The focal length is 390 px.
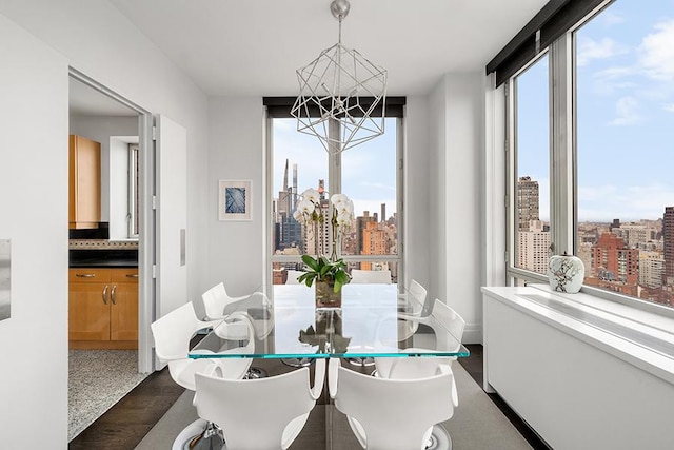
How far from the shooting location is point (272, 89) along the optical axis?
4.52m

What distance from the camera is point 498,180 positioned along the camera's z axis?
387cm

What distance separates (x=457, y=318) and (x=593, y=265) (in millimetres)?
1094

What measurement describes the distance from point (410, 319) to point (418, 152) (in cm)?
287

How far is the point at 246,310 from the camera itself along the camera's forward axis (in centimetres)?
259

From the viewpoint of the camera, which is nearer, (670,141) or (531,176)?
(670,141)

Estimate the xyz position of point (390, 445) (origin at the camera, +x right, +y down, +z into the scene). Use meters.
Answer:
(0.20, 0.81, 1.46)

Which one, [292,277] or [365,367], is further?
[292,277]

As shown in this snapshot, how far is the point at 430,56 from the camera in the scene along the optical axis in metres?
3.67

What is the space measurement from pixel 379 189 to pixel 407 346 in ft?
10.7

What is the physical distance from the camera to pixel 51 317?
2.08 metres

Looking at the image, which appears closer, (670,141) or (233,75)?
(670,141)

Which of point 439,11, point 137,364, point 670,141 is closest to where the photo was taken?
point 670,141

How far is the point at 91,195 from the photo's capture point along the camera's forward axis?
4.36 metres

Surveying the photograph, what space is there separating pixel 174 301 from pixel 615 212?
344 cm

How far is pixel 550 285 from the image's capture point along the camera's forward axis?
2.67 metres

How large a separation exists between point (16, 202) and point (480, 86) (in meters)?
3.90

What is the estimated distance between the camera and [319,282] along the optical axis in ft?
8.55

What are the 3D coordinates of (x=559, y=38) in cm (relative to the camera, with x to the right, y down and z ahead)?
(157, -131, 277)

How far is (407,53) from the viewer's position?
3.59m

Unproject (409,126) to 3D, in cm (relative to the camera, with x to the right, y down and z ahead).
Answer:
(87, -118, 475)

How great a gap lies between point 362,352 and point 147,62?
2951 millimetres

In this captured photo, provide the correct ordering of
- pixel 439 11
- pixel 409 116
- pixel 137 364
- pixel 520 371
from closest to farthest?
pixel 520 371, pixel 439 11, pixel 137 364, pixel 409 116
